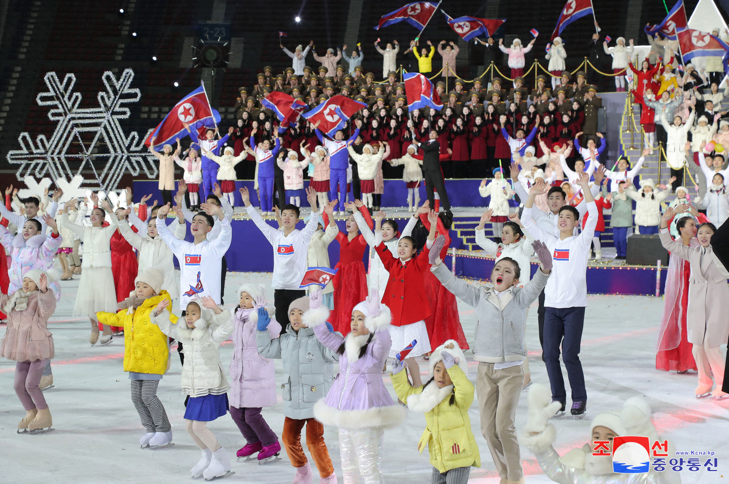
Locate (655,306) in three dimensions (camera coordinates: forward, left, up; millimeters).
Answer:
(13055, -4722, -1044)

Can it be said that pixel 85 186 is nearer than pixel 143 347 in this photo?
No

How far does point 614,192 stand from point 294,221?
9.31m

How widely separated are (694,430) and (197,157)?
1486 cm

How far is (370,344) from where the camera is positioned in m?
5.04

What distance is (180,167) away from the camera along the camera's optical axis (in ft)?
78.1

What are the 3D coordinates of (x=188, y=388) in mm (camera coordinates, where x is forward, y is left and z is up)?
(5637, 1232, -1028)

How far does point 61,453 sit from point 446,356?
329 cm

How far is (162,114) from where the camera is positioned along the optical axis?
29516mm

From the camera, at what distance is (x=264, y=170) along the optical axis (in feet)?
61.0

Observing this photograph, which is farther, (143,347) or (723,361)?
(723,361)

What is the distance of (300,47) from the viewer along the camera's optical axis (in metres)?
25.4

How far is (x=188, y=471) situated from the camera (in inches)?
224

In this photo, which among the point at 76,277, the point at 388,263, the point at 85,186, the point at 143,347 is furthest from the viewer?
the point at 85,186

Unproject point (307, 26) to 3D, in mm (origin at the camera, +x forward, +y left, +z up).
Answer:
(34000, 2410, 9109)

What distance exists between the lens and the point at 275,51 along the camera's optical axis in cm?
3269

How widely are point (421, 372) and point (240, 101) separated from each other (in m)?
14.3

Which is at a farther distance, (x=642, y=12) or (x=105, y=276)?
(x=642, y=12)

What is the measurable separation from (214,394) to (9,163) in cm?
2465

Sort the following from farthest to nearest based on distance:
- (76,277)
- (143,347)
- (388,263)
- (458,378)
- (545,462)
(76,277), (388,263), (143,347), (458,378), (545,462)

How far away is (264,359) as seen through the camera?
5.76 m

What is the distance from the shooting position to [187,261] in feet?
25.2

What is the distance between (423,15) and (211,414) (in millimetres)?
22303
